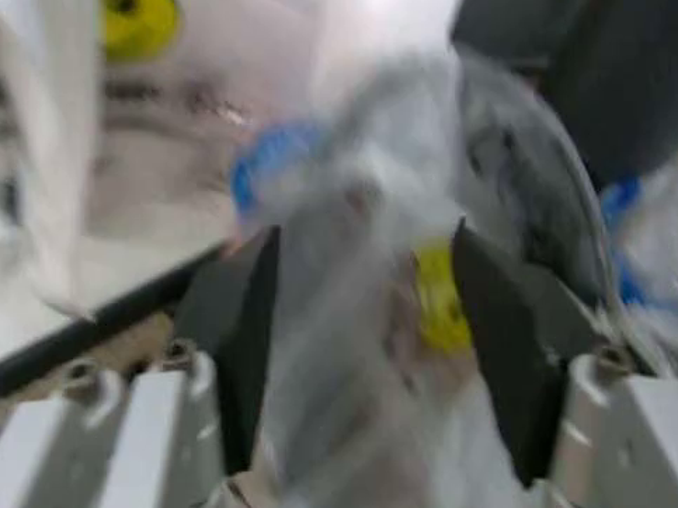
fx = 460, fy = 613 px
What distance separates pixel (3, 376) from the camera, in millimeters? 506 mm
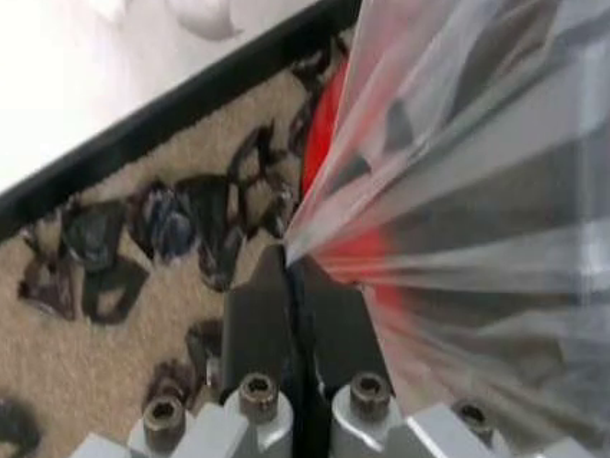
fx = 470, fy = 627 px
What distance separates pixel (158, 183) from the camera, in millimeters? 492 mm
